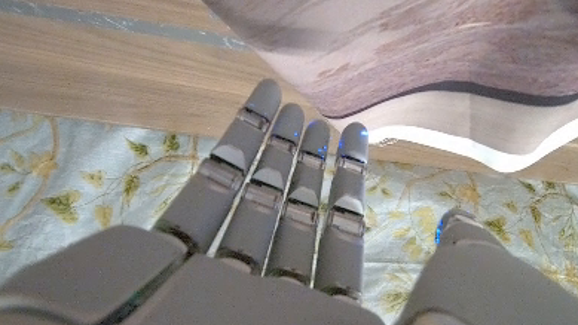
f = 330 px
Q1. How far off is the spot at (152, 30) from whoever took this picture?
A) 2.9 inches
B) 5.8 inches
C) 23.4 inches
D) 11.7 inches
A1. D

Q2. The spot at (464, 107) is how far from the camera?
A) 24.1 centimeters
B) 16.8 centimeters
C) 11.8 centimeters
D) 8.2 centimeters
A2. A

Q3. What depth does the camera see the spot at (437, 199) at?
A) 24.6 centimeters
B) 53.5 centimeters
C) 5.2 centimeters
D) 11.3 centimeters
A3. B

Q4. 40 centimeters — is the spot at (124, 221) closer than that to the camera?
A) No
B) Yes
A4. A

